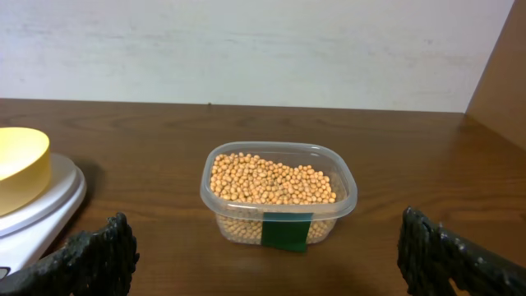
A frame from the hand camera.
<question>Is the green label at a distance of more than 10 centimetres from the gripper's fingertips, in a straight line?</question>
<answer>Yes</answer>
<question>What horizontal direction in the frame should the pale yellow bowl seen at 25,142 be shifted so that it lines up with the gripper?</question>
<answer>Right</answer>
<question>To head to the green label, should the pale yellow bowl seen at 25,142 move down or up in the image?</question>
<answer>Down</answer>
